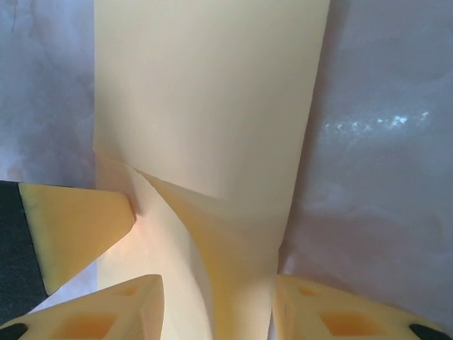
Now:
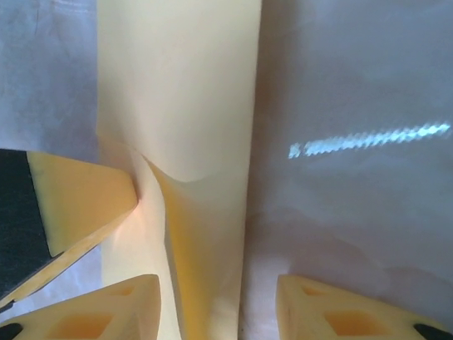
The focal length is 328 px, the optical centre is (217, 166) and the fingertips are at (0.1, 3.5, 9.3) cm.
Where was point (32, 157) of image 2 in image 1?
[24, 189]
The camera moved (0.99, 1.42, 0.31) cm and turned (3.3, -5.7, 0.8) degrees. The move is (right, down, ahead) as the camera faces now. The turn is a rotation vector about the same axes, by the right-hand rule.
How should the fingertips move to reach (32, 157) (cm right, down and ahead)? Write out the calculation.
In image 1: (24, 189)
Lens distortion: small
Without the rotation = (24, 189) rotated by (-3.3, 5.7, -0.8) degrees = (65, 209)
Disparity in y = 209 - 157 = 52 px
Pixels from centre = 209 - 166 = 43 px
Depth = (focal length * move down - pixels from centre * move ahead) / disparity = (328 * 1.42 - 43 * 0.31) / 52 = (465.76 - 13.33) / 52 = 452.43 / 52 = 8.7 cm
Right of the camera = (x - centre x) * depth / focal length = (32 - 217) * 8.7 / 328 = -4.9 cm
Down from the camera = (y - centre y) * depth / focal length = (157 - 166) * 8.7 / 328 = -0.2 cm
From the fingertips = (right, down, depth) - fingertips = (-4.9, -0.2, 8.7) - (0.1, 3.5, 9.3) = (-5.0, -3.7, -0.6) cm
Would closing now pinch that exact spot? no
